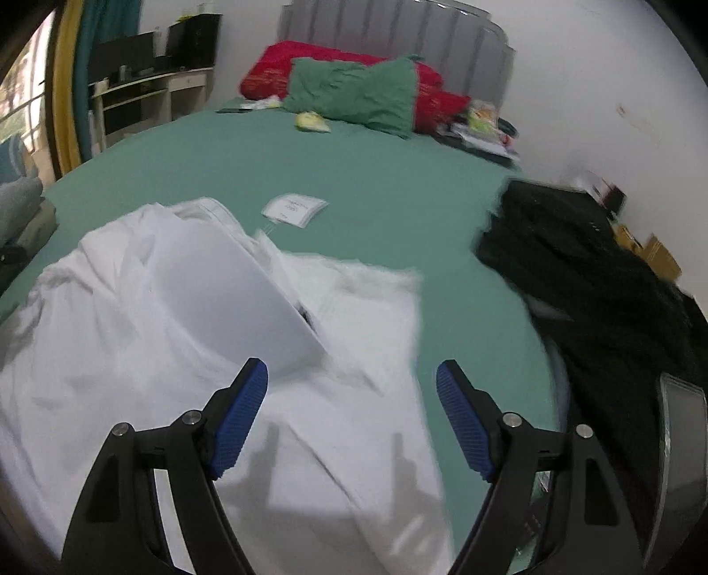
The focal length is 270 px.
camera to pixel column 452, row 178 distance pls
A: 58.6 centimetres
B: 29.2 centimetres
C: 236.9 centimetres
D: 117.8 centimetres
A
Looking at this photo, is pixel column 298, row 427 or pixel column 269, row 165 farther from where the picture was taken?
A: pixel column 269, row 165
B: pixel column 298, row 427
A
In this image, which is closer: pixel column 580, row 321 or pixel column 376, row 459?
A: pixel column 580, row 321
B: pixel column 376, row 459
B
camera to pixel column 381, row 320 distance pls
A: 22.5 centimetres
B: 12.3 centimetres
C: 41.2 centimetres
A
How far is pixel column 232, row 452 from me, looking through this camera?
A: 7.1 centimetres
B: 3.5 centimetres
A
